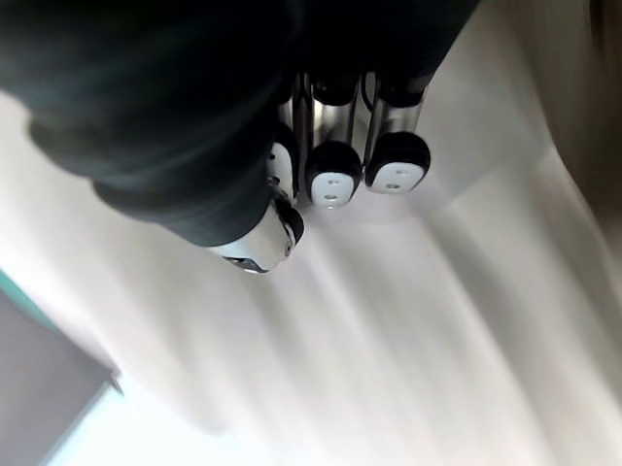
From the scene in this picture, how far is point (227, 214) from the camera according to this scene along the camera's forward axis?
0.078 m

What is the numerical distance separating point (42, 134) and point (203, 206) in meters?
0.032

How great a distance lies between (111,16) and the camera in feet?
0.124

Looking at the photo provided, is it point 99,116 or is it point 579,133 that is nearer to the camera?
point 99,116

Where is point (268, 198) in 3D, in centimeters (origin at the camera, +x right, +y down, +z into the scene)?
(-1.0, -1.4, 8.9)

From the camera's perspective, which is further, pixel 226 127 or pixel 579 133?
pixel 579 133

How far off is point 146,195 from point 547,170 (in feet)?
0.729

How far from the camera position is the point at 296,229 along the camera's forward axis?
4.99 inches

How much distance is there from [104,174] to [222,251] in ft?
0.147

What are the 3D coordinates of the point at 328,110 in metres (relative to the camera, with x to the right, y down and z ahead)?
(0.008, -0.044, 0.097)

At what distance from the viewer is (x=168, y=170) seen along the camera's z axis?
0.197ft

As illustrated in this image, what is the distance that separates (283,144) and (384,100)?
3.5cm

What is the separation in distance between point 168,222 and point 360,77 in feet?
0.234

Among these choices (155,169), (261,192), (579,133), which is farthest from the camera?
(579,133)

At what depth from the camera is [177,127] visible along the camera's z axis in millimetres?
53

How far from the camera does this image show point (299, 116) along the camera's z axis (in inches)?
4.19

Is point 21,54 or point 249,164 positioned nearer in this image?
point 21,54

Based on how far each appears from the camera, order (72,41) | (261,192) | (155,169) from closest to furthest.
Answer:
(72,41) < (155,169) < (261,192)

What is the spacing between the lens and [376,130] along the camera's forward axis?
102mm

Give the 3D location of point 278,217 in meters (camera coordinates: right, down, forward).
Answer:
(-0.009, -0.009, 0.102)

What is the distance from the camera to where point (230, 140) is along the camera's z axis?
0.200 feet

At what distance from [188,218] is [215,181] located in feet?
0.050

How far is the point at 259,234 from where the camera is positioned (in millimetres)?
96
